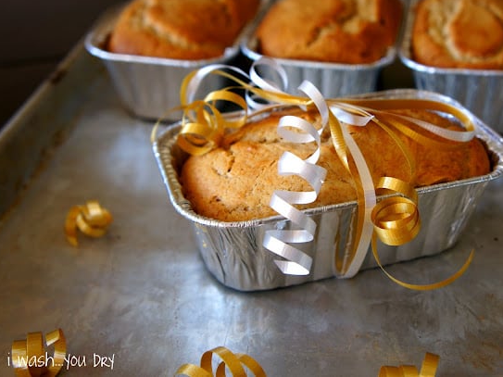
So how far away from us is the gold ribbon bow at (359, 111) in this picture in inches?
12.7in or so.
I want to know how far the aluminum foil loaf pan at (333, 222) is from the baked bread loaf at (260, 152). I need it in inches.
It comes to 1.7in.
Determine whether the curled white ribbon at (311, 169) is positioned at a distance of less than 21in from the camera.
yes
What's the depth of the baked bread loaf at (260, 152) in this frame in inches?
That's 12.8in.
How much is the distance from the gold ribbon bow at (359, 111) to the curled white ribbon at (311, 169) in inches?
Estimated: 1.6in.
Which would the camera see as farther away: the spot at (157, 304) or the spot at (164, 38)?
The spot at (164, 38) is deeper.
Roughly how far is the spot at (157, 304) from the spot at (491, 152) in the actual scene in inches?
They're about 6.1in apart.
